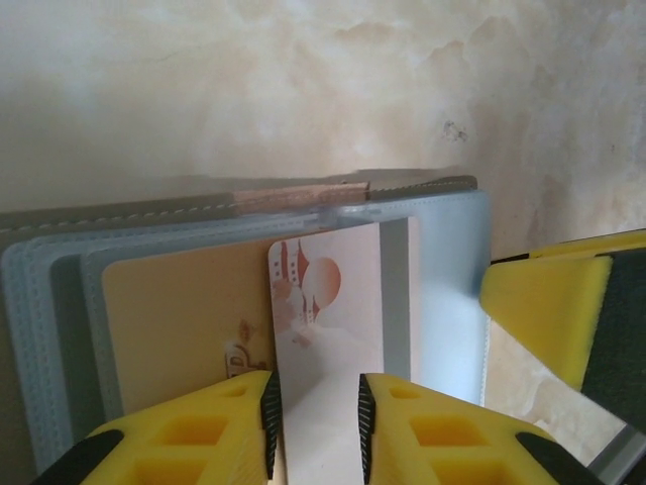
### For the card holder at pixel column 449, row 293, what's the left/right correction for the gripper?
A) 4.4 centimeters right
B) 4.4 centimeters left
A

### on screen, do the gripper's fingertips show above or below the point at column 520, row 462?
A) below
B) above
B

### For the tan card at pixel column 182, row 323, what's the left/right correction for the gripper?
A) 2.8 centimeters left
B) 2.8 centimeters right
A

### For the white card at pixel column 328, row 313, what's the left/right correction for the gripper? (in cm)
0.2 centimeters right

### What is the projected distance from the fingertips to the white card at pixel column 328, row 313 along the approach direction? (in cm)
1.4 centimeters

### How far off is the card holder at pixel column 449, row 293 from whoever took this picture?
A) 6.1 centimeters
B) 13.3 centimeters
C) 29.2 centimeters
B

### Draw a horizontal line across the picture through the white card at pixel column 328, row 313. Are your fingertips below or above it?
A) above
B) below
B

